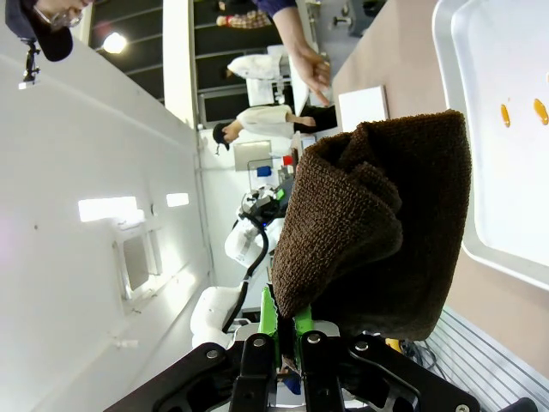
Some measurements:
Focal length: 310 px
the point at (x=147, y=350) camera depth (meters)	2.89
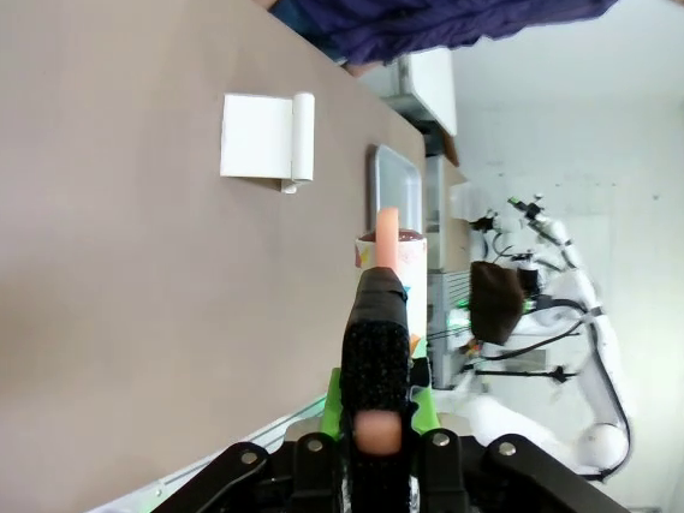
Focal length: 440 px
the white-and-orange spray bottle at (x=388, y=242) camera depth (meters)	0.21
